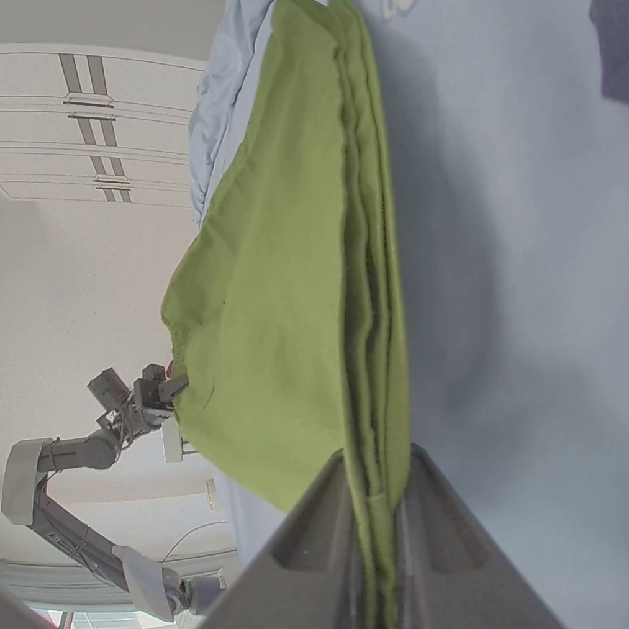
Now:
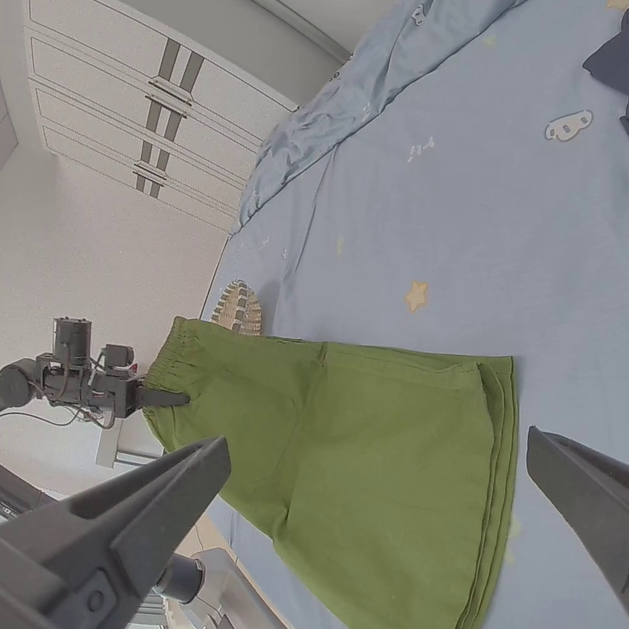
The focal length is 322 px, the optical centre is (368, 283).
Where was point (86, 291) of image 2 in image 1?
[104, 305]
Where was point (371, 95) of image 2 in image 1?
[236, 38]
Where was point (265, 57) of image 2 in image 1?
[165, 27]
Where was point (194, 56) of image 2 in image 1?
[92, 59]
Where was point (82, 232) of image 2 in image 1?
[76, 260]
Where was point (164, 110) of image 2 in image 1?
[92, 121]
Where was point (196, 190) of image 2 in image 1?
[162, 182]
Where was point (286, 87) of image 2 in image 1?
[197, 49]
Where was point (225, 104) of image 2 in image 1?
[145, 91]
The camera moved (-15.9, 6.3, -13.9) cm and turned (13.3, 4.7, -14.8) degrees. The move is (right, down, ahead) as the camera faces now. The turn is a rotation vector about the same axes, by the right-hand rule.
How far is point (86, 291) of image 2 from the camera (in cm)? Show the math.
In image 1: (104, 305)
Lens distortion: too large to triangulate
Depth by eye ≈ 231.2 cm
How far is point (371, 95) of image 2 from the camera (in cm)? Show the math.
In image 1: (236, 38)
Lens distortion: too large to triangulate
Depth by eye ≈ 63.4 cm
